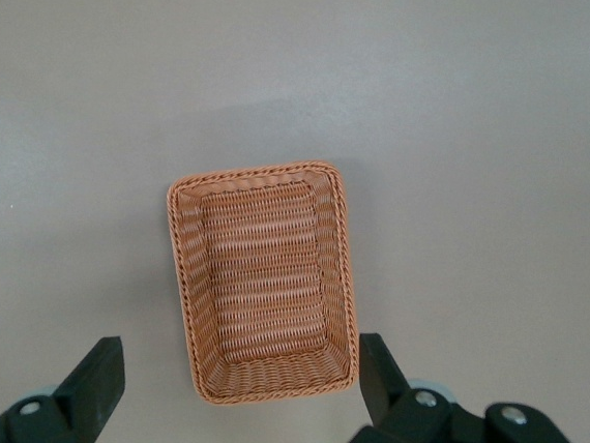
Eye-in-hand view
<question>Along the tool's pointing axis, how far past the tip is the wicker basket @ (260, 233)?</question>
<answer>44.1 centimetres</answer>
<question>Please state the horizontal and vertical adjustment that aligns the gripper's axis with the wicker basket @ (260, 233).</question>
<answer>right 0.2 centimetres and down 4.8 centimetres</answer>
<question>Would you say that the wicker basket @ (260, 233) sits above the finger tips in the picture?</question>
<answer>yes</answer>
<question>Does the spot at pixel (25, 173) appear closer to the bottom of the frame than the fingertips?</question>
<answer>no</answer>
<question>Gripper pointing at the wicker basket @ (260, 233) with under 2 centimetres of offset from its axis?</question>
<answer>no</answer>
